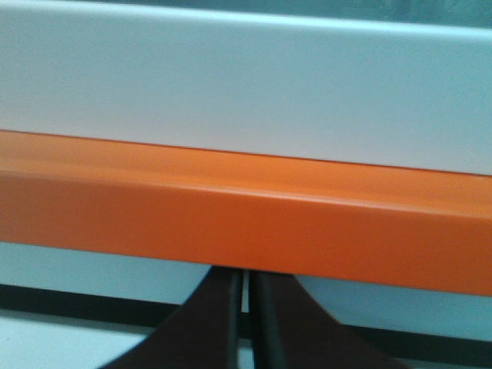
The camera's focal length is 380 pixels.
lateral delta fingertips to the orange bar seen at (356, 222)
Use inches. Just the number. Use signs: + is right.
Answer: +1.0
